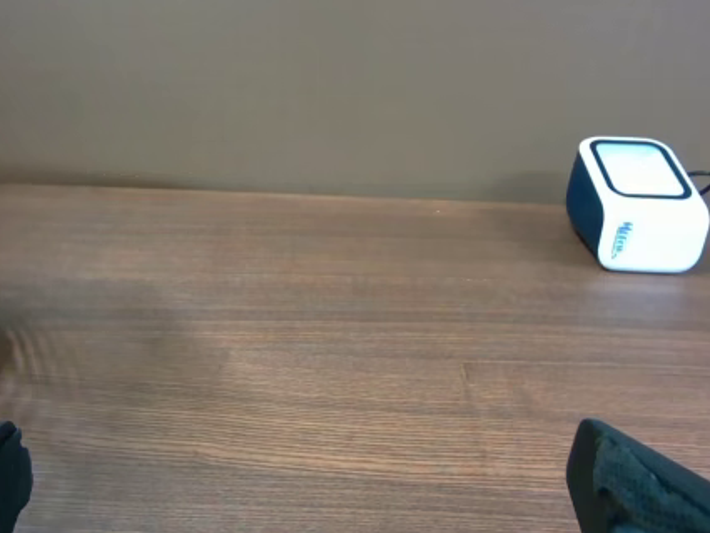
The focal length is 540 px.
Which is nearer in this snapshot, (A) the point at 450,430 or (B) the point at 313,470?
(B) the point at 313,470

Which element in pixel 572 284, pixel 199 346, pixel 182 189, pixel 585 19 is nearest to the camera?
pixel 199 346

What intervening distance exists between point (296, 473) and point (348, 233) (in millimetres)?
289

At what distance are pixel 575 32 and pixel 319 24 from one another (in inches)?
9.98

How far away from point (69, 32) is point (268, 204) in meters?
0.279

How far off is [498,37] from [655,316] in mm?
303

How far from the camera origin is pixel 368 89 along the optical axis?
0.580 meters

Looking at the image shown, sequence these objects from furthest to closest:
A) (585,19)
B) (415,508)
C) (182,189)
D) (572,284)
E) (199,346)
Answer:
(182,189) > (585,19) > (572,284) > (199,346) > (415,508)

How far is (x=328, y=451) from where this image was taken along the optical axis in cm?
31.0

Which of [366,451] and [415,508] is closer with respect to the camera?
[415,508]

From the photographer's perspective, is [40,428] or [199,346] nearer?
[40,428]

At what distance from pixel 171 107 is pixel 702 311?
54.2cm

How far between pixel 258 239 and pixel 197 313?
0.127m

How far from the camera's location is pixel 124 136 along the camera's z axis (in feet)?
1.974

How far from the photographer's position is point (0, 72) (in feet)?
1.841

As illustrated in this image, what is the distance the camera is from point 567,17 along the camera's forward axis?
547mm

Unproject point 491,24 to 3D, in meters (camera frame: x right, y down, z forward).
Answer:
(0.135, -0.241, 0.549)

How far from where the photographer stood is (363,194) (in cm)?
64.2

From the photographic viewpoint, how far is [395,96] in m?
0.585

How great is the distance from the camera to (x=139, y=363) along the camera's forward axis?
360 mm

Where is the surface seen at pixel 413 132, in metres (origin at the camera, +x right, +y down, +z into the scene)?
(0.063, -0.147, 0.605)

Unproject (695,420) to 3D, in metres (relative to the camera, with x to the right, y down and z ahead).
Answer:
(0.208, 0.095, 0.355)

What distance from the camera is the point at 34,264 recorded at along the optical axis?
0.457 m
